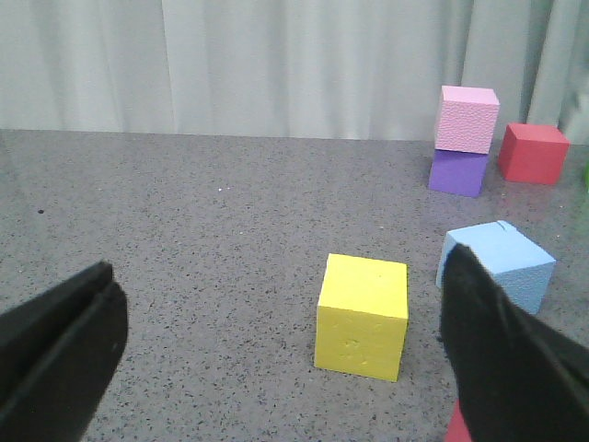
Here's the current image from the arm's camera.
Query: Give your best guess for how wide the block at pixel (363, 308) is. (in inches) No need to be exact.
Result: approximately 2 in
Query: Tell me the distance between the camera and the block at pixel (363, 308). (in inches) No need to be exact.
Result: approximately 12 in
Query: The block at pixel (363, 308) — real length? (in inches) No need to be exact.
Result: approximately 3 in
